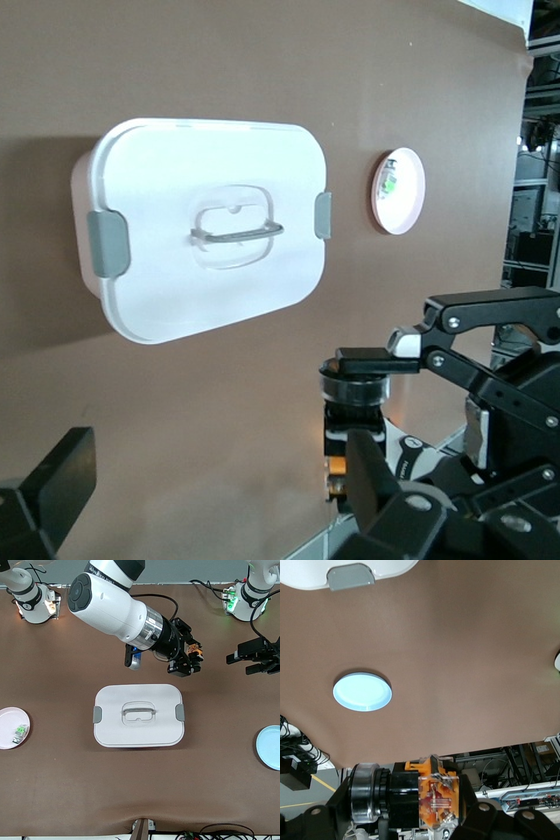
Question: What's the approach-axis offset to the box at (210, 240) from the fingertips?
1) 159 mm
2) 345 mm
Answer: 2

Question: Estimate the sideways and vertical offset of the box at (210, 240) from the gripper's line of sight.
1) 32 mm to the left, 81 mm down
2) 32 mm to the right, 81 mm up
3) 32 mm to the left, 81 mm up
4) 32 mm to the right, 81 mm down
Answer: 3

